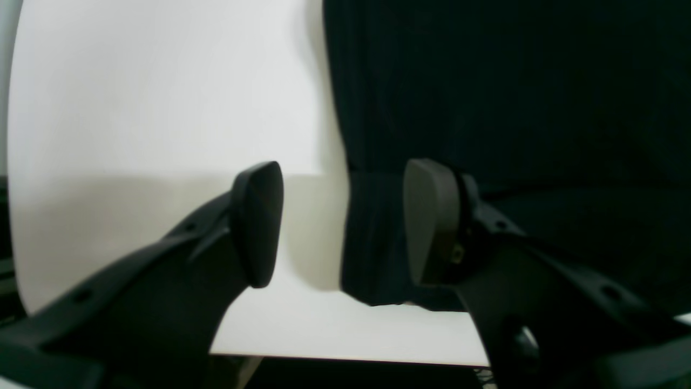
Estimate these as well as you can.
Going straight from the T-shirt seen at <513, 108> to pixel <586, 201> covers 8.4 centimetres.
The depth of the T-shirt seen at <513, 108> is 20.9 centimetres.
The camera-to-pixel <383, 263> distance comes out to 21.4 centimetres.
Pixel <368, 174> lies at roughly 21.6 centimetres from the camera.
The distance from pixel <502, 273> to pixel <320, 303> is 17.9 centimetres.
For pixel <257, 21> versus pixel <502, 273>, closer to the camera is pixel <502, 273>.
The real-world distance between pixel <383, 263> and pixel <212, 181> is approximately 14.5 centimetres.
